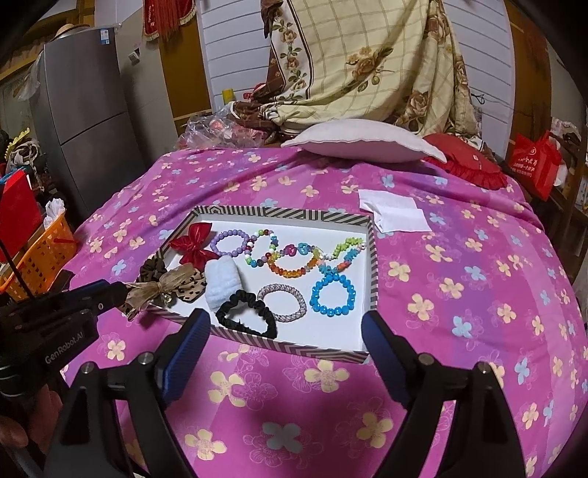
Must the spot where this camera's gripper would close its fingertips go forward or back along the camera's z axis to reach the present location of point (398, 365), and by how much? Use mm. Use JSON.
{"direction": "back", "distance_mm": 57}

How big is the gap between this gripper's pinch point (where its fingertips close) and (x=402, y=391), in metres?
0.08

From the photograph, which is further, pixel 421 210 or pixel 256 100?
pixel 256 100

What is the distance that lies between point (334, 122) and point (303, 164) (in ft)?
0.51

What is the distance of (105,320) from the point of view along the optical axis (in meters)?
0.28

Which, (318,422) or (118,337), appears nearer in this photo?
(318,422)

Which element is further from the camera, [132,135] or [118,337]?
[132,135]

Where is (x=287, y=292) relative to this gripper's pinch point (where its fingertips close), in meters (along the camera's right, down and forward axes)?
(0.004, 0.017, 0.167)

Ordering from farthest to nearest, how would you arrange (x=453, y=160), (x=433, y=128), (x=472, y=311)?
(x=433, y=128), (x=453, y=160), (x=472, y=311)

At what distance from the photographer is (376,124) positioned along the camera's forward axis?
1.648 ft

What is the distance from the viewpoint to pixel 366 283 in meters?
0.29

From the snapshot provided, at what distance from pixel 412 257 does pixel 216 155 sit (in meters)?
0.75

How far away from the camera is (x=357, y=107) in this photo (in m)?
0.73

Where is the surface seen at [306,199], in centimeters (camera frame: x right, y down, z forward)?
(4.8, -11.1, 47.0)

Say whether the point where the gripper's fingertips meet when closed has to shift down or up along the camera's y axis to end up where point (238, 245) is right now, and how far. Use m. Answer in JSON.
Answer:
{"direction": "up", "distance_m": 0.047}

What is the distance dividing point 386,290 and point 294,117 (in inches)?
31.41

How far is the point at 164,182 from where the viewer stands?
64.7 cm

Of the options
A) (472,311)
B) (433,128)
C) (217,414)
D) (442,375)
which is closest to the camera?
(442,375)

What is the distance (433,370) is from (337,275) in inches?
9.49

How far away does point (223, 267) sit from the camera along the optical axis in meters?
0.28

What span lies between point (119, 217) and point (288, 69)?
0.94 metres

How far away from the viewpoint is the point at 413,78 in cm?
60.7

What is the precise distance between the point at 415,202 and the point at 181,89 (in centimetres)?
148.0

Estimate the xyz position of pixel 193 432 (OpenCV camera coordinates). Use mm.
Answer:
(-97, 194, 168)

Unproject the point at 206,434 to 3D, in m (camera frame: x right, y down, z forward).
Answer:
(-0.081, 0.192, 0.168)

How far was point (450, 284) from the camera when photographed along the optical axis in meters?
0.27

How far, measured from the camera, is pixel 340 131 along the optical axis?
1.665 feet
